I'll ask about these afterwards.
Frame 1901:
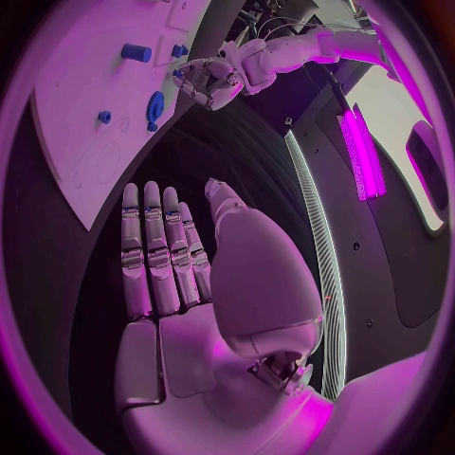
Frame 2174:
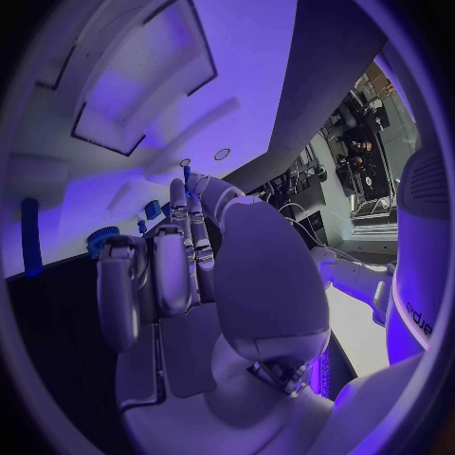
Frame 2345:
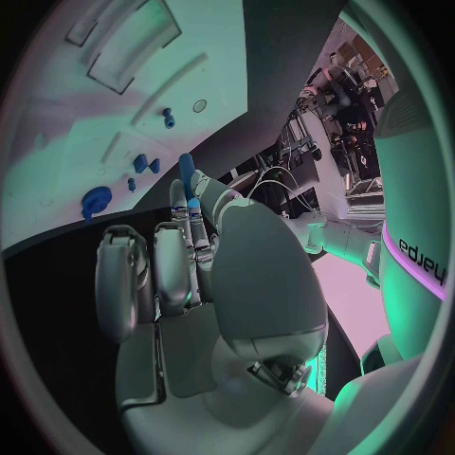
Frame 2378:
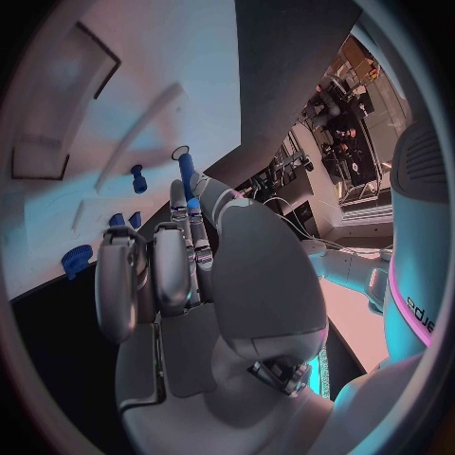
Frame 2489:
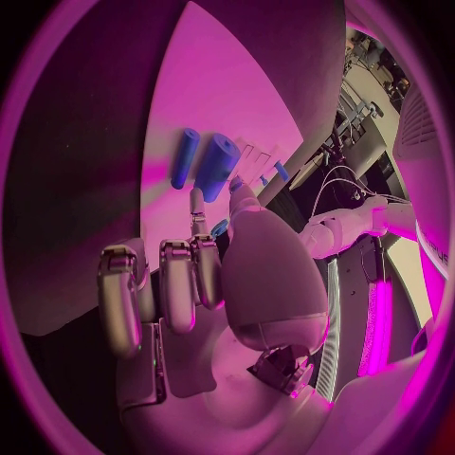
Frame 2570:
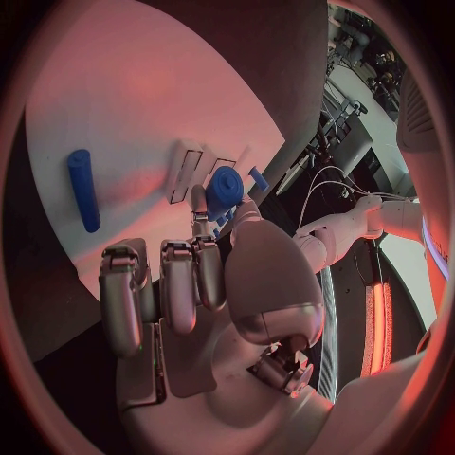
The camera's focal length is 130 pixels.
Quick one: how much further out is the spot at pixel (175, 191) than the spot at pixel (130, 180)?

0.034m

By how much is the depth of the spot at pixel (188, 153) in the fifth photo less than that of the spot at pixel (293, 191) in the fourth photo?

1.254m

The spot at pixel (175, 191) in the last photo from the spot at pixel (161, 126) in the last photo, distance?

0.054m

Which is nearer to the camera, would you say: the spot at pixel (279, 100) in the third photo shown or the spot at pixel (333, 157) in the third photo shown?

the spot at pixel (279, 100) in the third photo shown

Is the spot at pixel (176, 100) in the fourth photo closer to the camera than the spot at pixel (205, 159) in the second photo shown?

yes

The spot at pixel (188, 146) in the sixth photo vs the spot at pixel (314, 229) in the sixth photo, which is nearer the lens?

the spot at pixel (188, 146) in the sixth photo

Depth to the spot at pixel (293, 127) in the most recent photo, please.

0.246m

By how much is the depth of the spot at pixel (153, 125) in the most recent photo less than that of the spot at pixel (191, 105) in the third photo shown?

0.074m

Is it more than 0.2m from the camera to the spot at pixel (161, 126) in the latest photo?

no

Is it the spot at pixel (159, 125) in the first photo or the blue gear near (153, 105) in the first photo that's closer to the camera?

the blue gear near (153, 105) in the first photo

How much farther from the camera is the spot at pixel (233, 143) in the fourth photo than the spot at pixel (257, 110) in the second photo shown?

0.088m

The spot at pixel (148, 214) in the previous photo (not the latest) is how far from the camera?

0.143m

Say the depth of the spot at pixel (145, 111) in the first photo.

0.199m

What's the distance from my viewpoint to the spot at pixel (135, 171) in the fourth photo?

0.100m

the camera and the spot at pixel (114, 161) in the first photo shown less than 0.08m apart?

no

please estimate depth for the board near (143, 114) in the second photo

0.049m

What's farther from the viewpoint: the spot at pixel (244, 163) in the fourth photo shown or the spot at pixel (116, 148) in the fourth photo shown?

the spot at pixel (244, 163) in the fourth photo shown

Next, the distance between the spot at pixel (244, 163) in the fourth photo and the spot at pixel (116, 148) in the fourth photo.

0.325m

